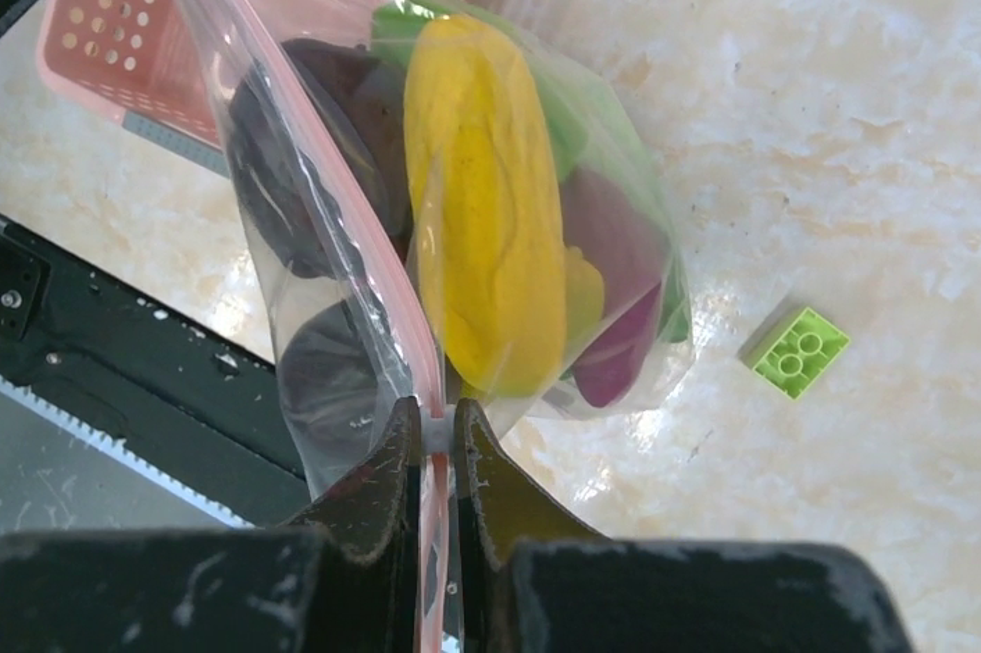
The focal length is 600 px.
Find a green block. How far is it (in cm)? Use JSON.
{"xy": [796, 350], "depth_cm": 34.7}
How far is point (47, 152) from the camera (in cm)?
44.3
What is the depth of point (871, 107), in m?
0.338
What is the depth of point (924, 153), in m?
0.336
